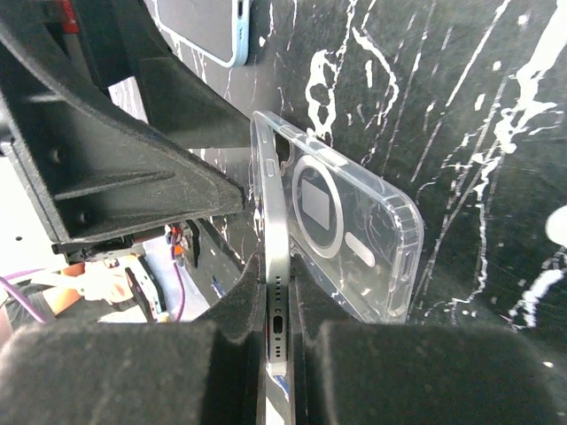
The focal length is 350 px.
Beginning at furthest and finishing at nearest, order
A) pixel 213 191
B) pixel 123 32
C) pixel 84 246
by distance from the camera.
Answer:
pixel 84 246 → pixel 123 32 → pixel 213 191

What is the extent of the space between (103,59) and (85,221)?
3.69 inches

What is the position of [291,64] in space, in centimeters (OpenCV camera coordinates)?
(0.5, -8.7, 19.7)

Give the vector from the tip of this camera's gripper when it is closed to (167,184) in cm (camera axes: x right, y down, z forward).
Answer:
(-5.1, -3.4, 0.9)

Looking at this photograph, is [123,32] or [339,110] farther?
[123,32]

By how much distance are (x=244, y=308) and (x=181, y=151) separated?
89mm

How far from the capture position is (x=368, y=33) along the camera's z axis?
5.88 inches

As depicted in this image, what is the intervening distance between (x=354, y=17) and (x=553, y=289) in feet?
0.437

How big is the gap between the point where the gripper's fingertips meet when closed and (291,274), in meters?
0.033

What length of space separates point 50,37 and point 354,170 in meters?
0.135

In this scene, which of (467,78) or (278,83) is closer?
(467,78)

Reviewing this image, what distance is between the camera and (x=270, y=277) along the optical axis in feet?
0.343

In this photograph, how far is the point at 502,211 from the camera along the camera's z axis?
0.123 metres

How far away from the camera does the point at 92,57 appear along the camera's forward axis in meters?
0.179

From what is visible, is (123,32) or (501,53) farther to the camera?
(123,32)

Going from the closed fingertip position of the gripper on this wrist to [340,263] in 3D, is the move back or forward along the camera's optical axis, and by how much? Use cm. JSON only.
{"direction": "forward", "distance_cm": 5.6}

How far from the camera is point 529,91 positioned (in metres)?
0.107

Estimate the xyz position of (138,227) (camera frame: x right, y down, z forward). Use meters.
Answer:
(-0.068, 0.005, 0.161)

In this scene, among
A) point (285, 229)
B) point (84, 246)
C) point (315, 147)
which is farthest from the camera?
point (84, 246)

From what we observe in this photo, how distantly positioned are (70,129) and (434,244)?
0.162 m

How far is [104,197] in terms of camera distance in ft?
0.528

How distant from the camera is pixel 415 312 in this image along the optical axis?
0.560 ft

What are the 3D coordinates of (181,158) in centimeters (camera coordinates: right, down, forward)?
(-4.5, -2.5, 15.0)

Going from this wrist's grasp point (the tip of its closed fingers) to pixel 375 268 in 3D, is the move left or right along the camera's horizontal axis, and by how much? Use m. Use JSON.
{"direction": "right", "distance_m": 0.049}

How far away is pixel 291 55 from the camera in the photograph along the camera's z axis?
0.195 meters

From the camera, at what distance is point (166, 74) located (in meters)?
0.219

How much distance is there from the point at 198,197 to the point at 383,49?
4.06 inches
